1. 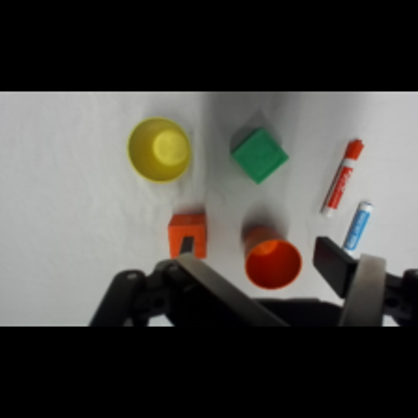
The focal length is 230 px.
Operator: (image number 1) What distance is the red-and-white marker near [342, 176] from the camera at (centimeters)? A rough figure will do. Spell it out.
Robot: Thirty-five centimetres.
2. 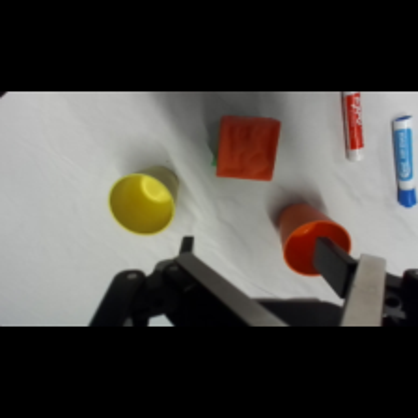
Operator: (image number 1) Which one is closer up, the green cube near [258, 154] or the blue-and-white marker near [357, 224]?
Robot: The green cube.
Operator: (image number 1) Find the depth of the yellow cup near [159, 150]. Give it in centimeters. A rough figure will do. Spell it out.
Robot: Thirty-five centimetres.
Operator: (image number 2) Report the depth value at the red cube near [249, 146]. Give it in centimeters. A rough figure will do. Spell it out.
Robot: Twenty-one centimetres.
